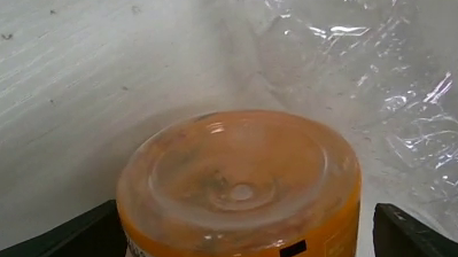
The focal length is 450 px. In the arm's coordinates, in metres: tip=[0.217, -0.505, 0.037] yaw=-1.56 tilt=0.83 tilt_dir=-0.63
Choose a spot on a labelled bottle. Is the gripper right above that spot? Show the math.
Labelled bottle: pixel (239, 202)
Spot straight below the gripper: (248, 212)
Error right in the image ≈ -0.019 m
Error up in the image ≈ 0.015 m
Image right, in the arm's axes = (cos(yaw), sin(yaw)) = (cos(-1.56), sin(-1.56)) = (0.011, -1.000)
Image up, in the arm's axes = (-sin(yaw), cos(yaw)) = (1.000, 0.011)
Move = error right * image right + error up * image up = -0.019 * (0.011, -1.000) + 0.015 * (1.000, 0.011) = (0.015, 0.019) m
New position = tip + move = (0.217, -0.505) + (0.015, 0.019) = (0.232, -0.486) m
Length of the move = sqrt(0.015^2 + 0.019^2) = 0.024 m
Lined up (within 0.02 m)? 0.024 >= 0.02, so no
